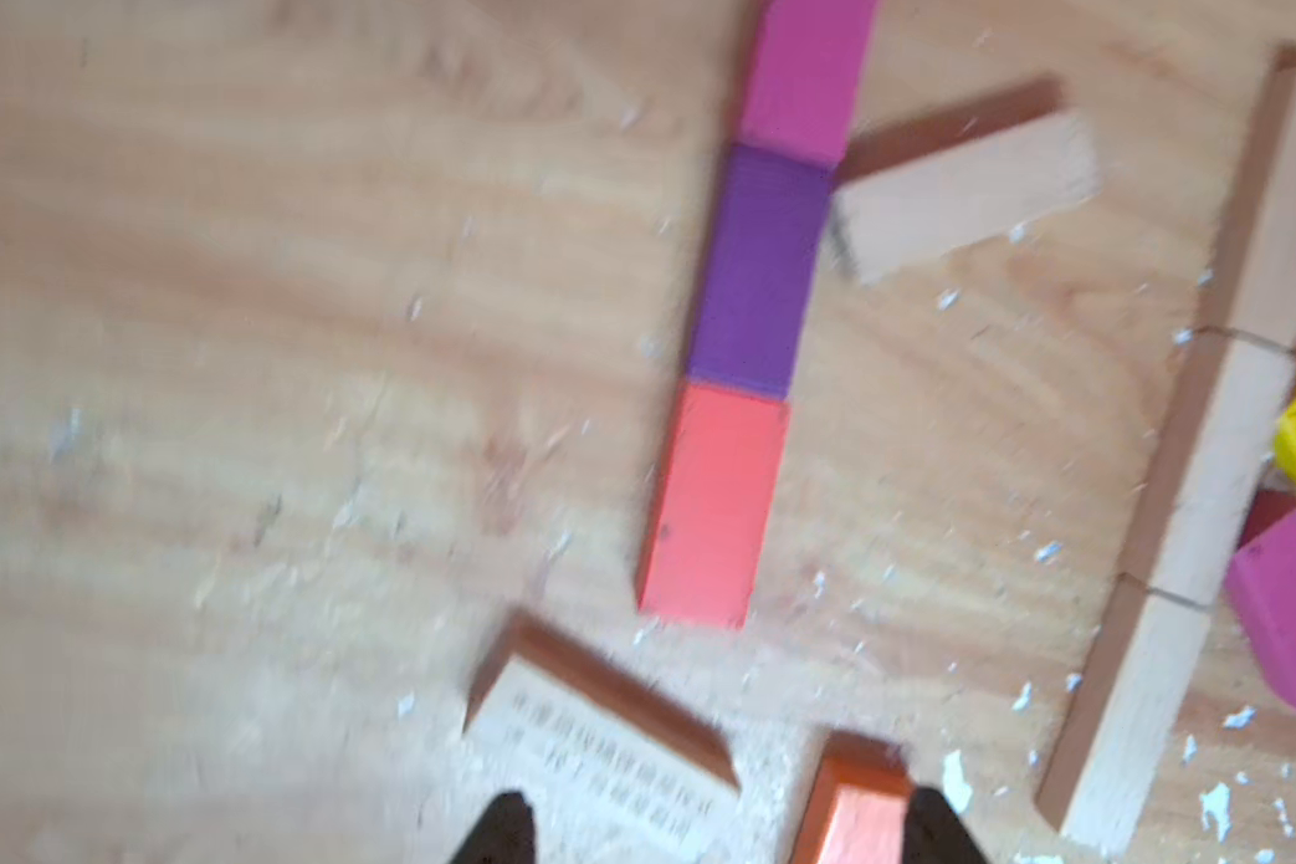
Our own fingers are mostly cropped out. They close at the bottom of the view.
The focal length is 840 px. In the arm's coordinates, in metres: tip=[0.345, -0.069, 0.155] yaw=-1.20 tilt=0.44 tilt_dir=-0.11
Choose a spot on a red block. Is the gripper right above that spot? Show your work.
Red block: pixel (717, 505)
Where the gripper would land: (610, 511)
Offset right in the image ≈ 0.027 m
Offset up in the image ≈ 0.003 m
Image right, in the arm's axes = (cos(yaw), sin(yaw)) = (cos(-1.20), sin(-1.20)) = (0.362, -0.932)
Image up, in the arm's axes = (-sin(yaw), cos(yaw)) = (0.932, 0.362)
Move = offset right × image right + offset up × image up = 0.027 × (0.362, -0.932) + 0.003 × (0.932, 0.362) = (0.013, -0.024) m
New position = tip + move = (0.345, -0.069) + (0.013, -0.024) = (0.358, -0.093) m
Distance to move = √(0.013² + (-0.024)²) = 0.027 m
Lined up (within 0.02 m)? 0.027 ≥ 0.02, so no
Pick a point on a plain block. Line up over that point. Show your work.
Plain block: pixel (963, 194)
Where the gripper would land: (610, 511)
Offset right in the image ≈ 0.094 m
Offset up in the image ≈ 0.080 m
Image right, in the arm's axes = (cos(yaw), sin(yaw)) = (cos(-1.20), sin(-1.20)) = (0.362, -0.932)
Image up, in the arm's axes = (-sin(yaw), cos(yaw)) = (0.932, 0.362)
Move = offset right × image right + offset up × image up = 0.094 × (0.362, -0.932) + 0.080 × (0.932, 0.362) = (0.109, -0.059) m
New position = tip + move = (0.345, -0.069) + (0.109, -0.059) = (0.454, -0.128) m
Distance to move = √(0.109² + (-0.059)²) = 0.124 m
Lined up already (within 0.02 m)? 0.124 ≥ 0.02, so no
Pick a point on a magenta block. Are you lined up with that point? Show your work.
Magenta block: pixel (1294, 608)
Where the gripper would land: (610, 511)
Offset right in the image ≈ 0.208 m
Offset up in the image ≈ -0.037 m
Image right, in the arm's axes = (cos(yaw), sin(yaw)) = (cos(-1.20), sin(-1.20)) = (0.362, -0.932)
Image up, in the arm's axes = (-sin(yaw), cos(yaw)) = (0.932, 0.362)
Move = offset right × image right + offset up × image up = 0.208 × (0.362, -0.932) + (-0.037) × (0.932, 0.362) = (0.041, -0.207) m
New position = tip + move = (0.345, -0.069) + (0.041, -0.207) = (0.386, -0.276) m
Distance to move = √(0.041² + (-0.207)²) = 0.211 m
Lined up (within 0.02 m)? 0.211 ≥ 0.02, so no
